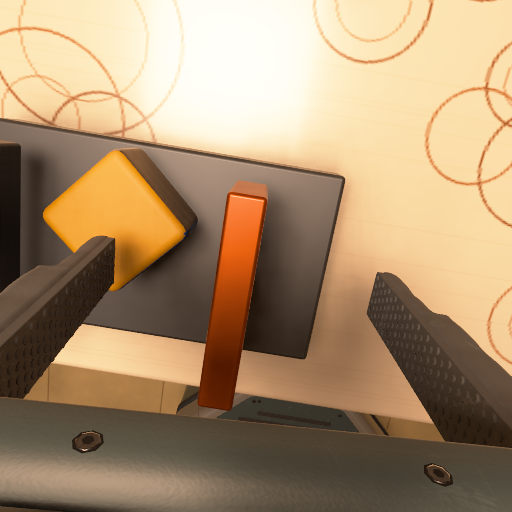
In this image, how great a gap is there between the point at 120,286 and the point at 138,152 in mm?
77

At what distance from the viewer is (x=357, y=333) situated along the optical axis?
31.3 centimetres

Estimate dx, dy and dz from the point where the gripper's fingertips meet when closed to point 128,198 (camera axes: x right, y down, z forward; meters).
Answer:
(-0.062, -0.041, 0.011)

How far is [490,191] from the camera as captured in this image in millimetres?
282

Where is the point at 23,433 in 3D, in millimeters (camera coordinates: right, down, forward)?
(-37, 28, 66)

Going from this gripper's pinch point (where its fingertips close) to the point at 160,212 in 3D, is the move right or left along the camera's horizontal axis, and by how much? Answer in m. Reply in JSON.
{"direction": "left", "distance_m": 0.046}

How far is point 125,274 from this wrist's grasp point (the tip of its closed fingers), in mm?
71

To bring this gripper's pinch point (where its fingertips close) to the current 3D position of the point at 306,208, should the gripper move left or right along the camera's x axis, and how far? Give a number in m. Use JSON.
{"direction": "right", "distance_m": 0.037}

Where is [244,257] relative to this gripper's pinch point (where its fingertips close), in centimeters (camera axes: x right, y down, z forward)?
(0.0, -1.0, -2.1)

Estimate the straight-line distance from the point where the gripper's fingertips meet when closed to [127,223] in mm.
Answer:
71

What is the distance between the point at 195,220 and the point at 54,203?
78 mm

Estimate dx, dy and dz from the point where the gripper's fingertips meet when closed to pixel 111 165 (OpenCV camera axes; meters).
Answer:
(-0.070, -0.057, 0.006)

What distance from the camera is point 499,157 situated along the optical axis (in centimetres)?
27.6

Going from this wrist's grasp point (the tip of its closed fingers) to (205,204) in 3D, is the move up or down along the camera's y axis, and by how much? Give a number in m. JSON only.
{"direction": "up", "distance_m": 0.043}

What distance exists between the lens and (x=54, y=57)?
0.876 ft

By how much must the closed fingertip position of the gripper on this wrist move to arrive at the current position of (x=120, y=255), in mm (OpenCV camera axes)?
(-69, -11, 20)

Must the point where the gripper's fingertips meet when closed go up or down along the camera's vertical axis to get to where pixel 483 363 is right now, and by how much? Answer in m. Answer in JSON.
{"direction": "down", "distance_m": 0.024}

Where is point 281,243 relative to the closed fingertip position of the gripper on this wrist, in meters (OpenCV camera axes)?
(0.022, -0.019, 0.061)

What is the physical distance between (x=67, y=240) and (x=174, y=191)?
0.066 m

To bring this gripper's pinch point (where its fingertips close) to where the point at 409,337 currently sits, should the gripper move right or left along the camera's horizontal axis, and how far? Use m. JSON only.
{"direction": "right", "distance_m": 0.065}
